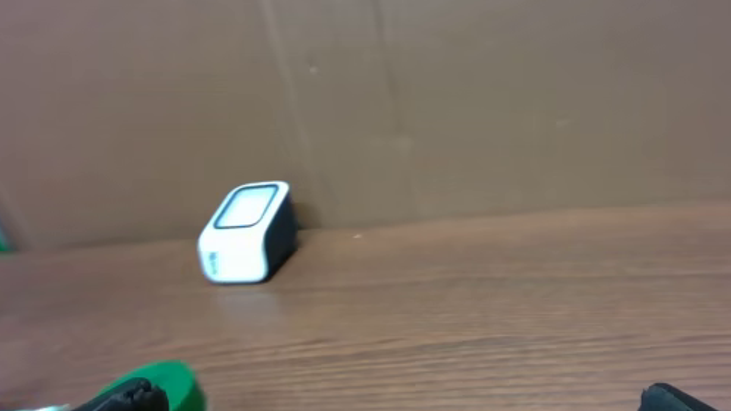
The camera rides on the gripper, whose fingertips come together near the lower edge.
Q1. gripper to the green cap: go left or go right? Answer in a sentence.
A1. The lateral correction needed for the green cap is to the left.

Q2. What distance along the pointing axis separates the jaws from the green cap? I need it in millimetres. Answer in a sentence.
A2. For the fingertips to be even with the green cap, the arm must advance 159 millimetres.

